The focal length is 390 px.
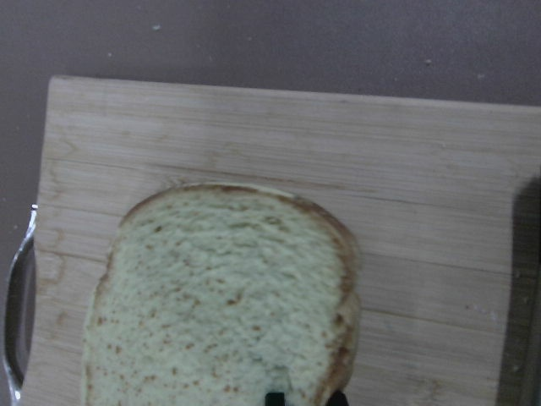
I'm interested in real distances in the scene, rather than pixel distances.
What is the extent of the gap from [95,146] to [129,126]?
0.020m

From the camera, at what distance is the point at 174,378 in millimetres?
151

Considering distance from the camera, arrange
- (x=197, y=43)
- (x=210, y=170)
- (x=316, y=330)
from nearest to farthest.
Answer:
(x=316, y=330)
(x=210, y=170)
(x=197, y=43)

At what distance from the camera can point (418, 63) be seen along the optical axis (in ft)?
0.569

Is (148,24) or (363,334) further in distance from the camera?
(148,24)

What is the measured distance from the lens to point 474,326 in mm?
154

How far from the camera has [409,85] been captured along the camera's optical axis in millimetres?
174

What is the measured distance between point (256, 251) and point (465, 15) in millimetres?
136

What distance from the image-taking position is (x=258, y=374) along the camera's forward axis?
0.476 ft

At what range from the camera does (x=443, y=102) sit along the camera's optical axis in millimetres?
157

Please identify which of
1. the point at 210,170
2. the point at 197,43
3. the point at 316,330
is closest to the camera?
the point at 316,330

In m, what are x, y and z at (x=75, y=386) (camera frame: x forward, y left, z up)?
(0.189, 0.095, -0.089)

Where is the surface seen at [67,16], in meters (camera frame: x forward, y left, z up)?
(0.211, 0.111, 0.101)

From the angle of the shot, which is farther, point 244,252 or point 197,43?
point 197,43

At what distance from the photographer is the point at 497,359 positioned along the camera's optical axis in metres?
0.153

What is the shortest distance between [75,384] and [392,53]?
0.708 ft

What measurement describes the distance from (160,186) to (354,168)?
88 mm

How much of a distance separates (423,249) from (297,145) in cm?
6.7

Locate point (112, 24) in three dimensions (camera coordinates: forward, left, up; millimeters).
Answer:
(206, 84, 94)

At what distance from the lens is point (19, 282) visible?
0.214m

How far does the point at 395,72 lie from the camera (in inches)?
6.91

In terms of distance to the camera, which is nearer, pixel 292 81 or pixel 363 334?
pixel 363 334

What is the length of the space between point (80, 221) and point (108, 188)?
2.2 centimetres
